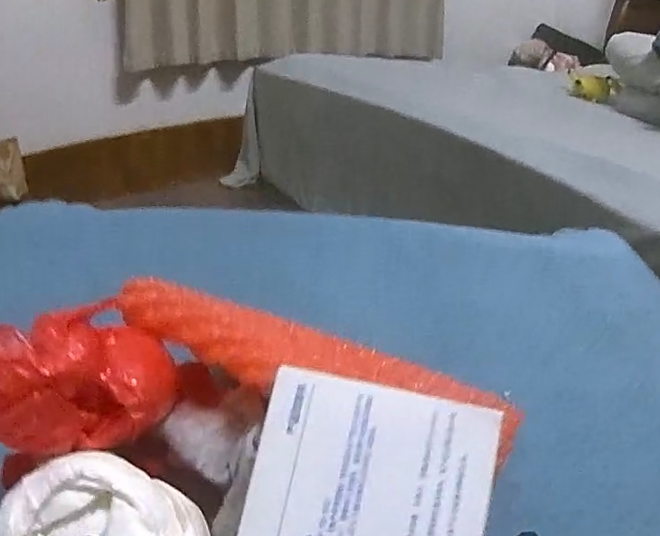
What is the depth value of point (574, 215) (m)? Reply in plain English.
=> That's 0.840 metres.
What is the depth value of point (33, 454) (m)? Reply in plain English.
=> That's 0.148 metres.
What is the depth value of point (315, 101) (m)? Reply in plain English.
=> That's 1.604 metres.
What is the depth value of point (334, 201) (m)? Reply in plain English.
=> That's 1.602 metres.
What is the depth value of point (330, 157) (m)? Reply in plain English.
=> That's 1.589 metres.
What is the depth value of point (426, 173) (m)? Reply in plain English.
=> That's 1.195 metres.
